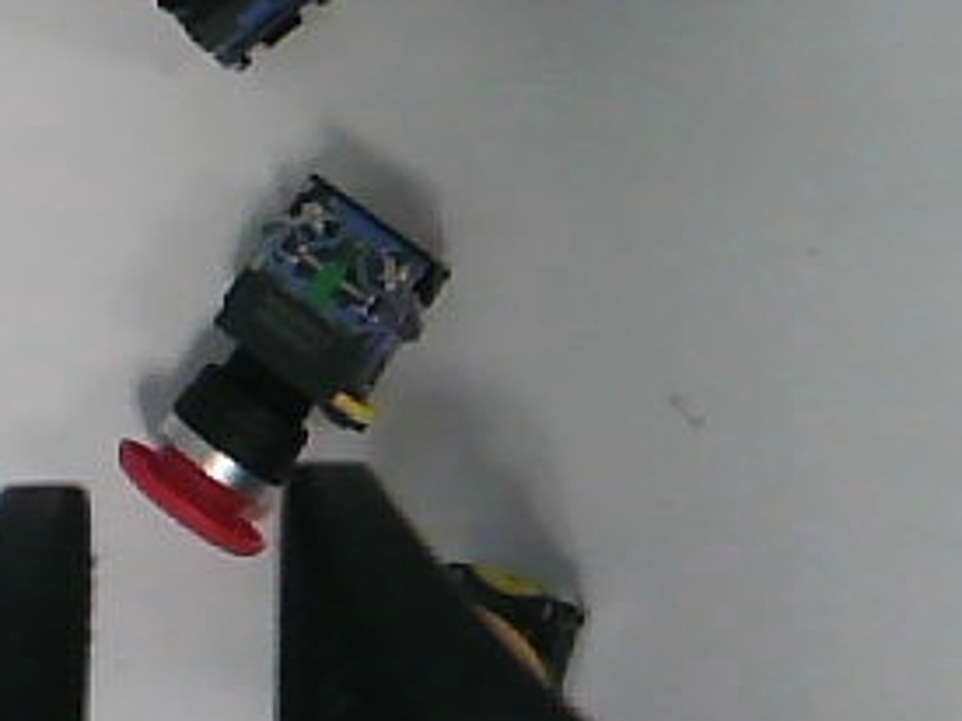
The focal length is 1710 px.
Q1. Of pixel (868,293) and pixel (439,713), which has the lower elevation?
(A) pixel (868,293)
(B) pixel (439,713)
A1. A

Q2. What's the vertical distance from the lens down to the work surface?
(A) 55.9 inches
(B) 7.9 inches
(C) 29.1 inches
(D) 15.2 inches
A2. D

